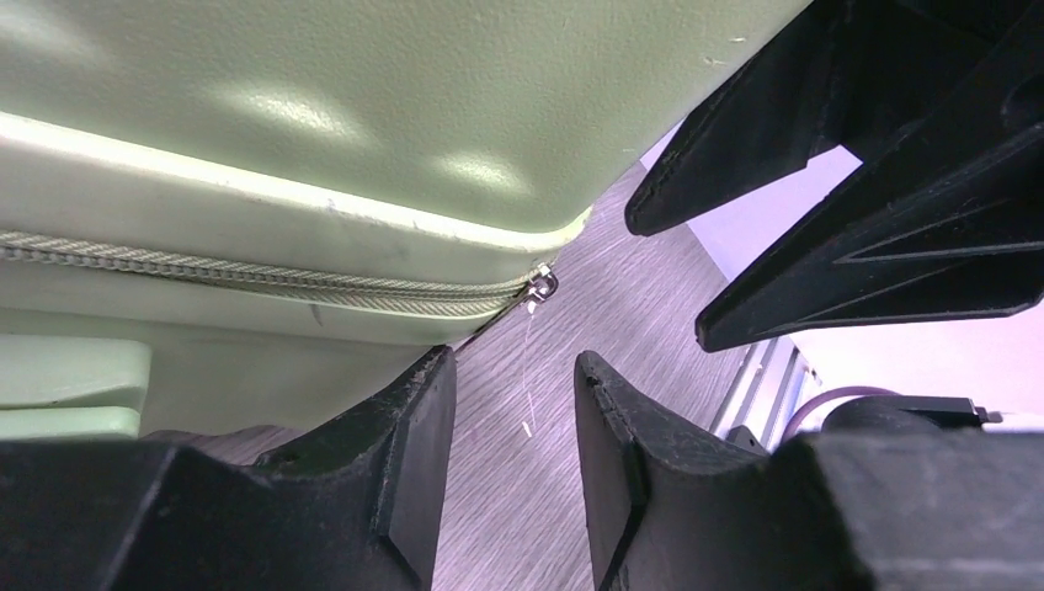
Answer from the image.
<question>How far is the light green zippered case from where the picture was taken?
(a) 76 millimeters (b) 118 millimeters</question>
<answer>a</answer>
